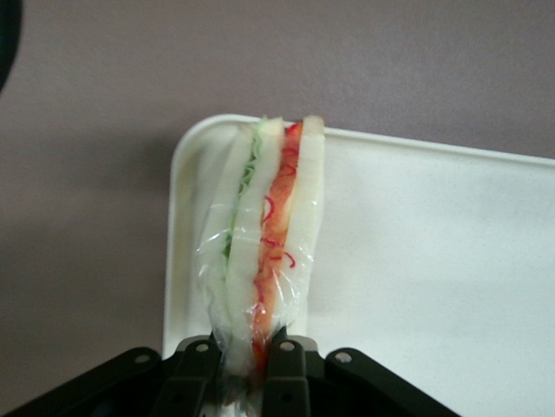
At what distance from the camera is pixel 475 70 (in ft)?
0.62

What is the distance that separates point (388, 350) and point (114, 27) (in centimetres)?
26.6

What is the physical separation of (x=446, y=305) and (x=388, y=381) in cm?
15.2

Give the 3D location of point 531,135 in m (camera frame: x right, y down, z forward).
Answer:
(0.149, -0.046, 0.198)

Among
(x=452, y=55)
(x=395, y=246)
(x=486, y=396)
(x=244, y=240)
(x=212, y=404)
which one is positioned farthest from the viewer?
(x=486, y=396)

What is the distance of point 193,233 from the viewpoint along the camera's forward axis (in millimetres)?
214

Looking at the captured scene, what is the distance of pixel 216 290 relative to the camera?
0.13 metres

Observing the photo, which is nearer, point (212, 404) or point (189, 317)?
point (212, 404)

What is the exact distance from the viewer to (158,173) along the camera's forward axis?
8.16 inches

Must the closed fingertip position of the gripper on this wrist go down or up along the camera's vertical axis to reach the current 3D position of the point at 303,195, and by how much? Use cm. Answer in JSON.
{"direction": "up", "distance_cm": 6.0}

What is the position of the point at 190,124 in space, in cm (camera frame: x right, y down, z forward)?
(-5.3, -5.2, 19.9)

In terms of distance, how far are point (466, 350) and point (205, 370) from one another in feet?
0.68

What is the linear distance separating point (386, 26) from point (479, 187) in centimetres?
11.1

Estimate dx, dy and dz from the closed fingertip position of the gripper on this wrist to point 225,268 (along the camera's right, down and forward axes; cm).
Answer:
(-0.9, -3.1, -3.2)

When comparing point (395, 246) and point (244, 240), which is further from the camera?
point (395, 246)

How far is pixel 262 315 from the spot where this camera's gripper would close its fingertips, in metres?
0.04

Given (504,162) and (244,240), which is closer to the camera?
(244,240)

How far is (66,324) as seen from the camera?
0.770 feet

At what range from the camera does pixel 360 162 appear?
203mm

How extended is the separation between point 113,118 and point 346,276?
0.574 feet

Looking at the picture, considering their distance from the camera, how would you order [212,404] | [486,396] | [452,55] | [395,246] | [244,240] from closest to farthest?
[212,404] → [244,240] → [452,55] → [395,246] → [486,396]

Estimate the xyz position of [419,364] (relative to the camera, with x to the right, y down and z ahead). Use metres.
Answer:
(0.099, 0.107, 0.238)

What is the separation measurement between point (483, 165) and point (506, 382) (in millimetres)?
160

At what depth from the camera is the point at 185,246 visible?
8.53 inches

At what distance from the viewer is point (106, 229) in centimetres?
21.7

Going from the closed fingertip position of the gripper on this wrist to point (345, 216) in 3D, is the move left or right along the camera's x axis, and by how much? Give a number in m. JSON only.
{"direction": "right", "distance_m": 0.053}

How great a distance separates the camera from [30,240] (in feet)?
0.72
